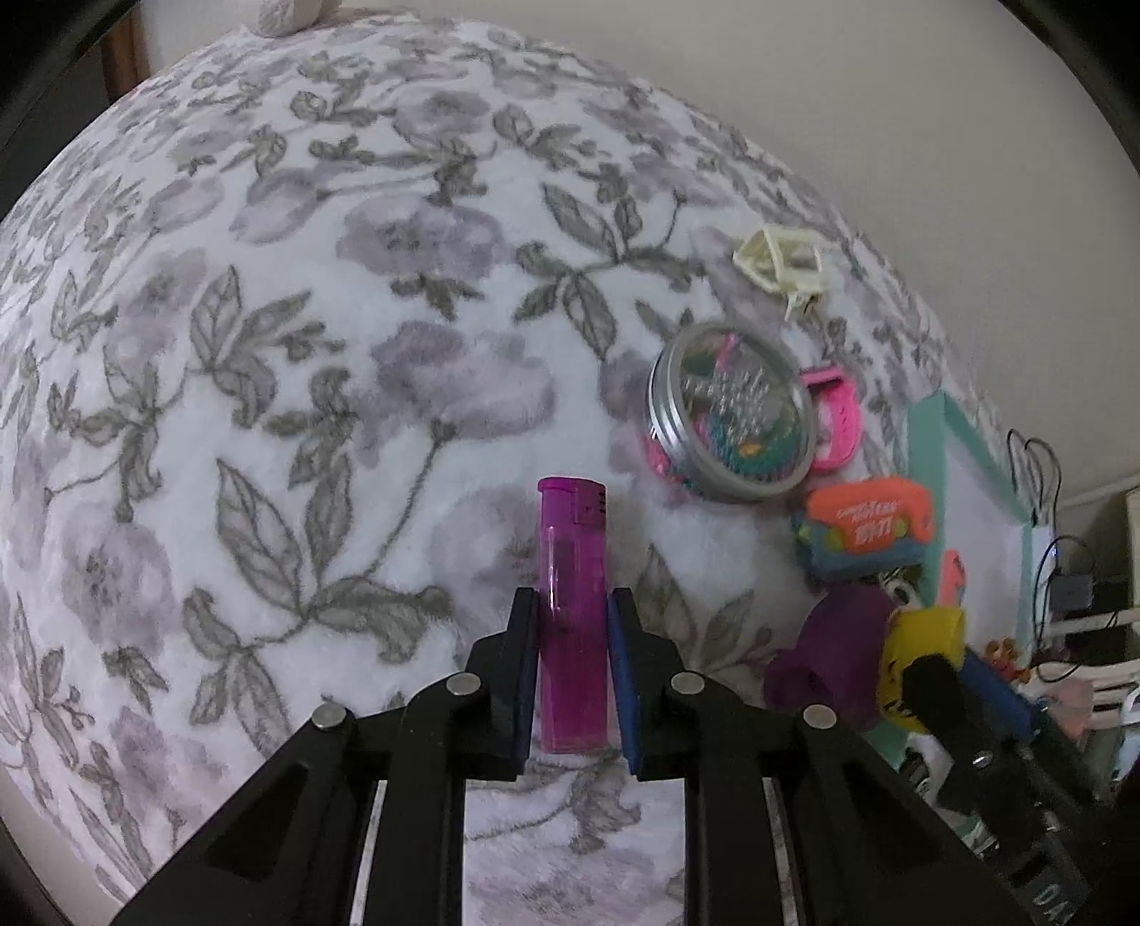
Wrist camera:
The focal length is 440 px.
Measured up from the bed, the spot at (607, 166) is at 0.0 inches.
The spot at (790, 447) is 1.1 inches above the bed.
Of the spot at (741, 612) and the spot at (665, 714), the spot at (741, 612) is lower.
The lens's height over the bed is 5.5 inches.
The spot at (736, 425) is 1.0 inches above the bed.
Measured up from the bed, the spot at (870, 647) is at 2.1 inches.
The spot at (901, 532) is 1.3 inches above the bed.
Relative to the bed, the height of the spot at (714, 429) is 1.0 inches.
